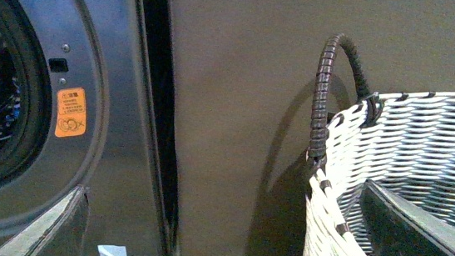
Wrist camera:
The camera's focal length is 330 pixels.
how far to the white woven basket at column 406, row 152 from the fingertips
Measure in millimeters. Roughly is fine.
About 402mm.
